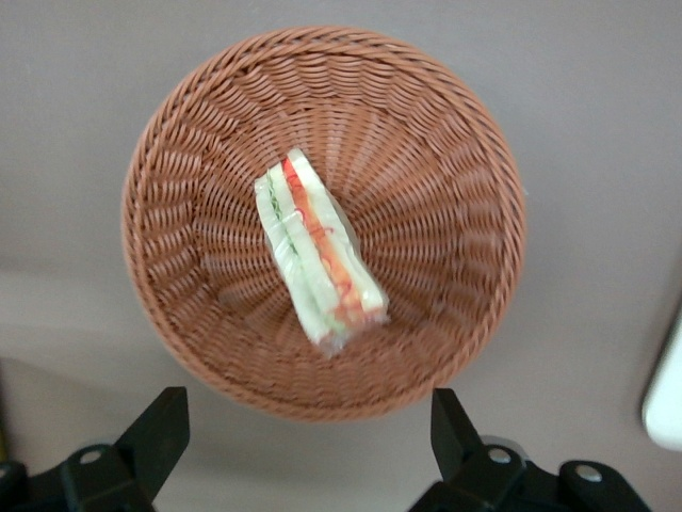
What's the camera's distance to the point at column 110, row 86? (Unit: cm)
approx. 32.6cm
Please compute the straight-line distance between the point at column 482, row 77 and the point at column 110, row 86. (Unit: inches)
approx. 11.5in
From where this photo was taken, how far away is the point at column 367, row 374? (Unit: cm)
approx. 35.5cm
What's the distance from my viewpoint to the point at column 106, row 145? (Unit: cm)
approx. 33.9cm
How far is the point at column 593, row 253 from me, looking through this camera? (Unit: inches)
approx. 13.7in
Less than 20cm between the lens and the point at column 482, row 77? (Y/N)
N
